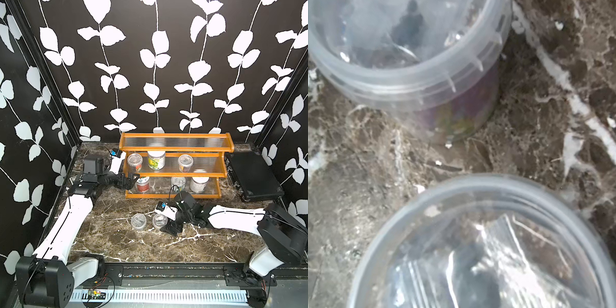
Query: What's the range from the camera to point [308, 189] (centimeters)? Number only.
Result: 17.1
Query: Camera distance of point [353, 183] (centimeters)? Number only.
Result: 16.8
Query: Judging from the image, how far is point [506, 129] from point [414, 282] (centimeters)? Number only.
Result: 9.0
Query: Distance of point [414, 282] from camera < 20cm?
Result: Yep.
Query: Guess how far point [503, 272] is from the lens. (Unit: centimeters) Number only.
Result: 8.8
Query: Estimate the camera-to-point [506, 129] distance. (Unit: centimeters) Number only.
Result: 16.2
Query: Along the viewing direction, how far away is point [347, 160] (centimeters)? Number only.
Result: 17.2
